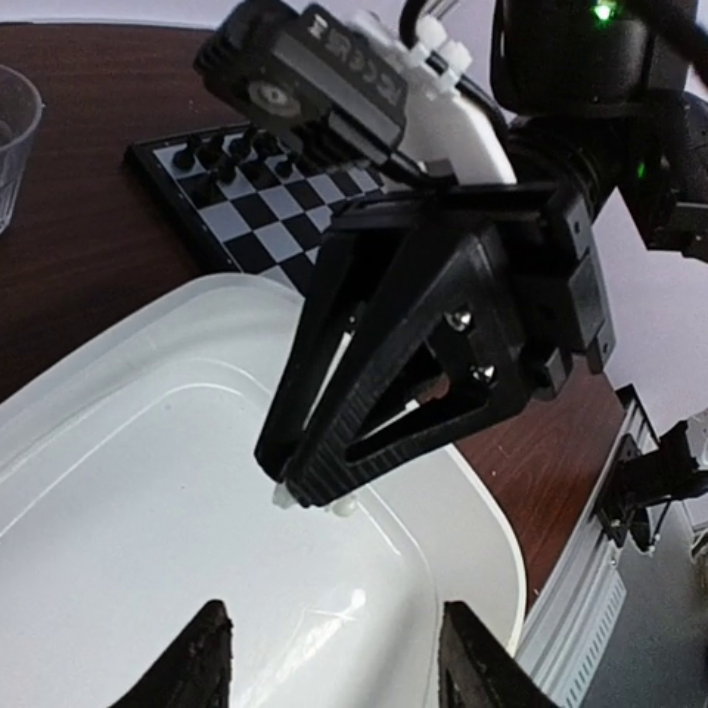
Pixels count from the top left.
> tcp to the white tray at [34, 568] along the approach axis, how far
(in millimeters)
Close to 76 mm.
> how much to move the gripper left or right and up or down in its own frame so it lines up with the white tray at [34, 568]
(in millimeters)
Shift 146 mm to the left and 84 mm down.
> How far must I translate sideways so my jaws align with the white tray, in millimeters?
Something like 146 mm to the left.
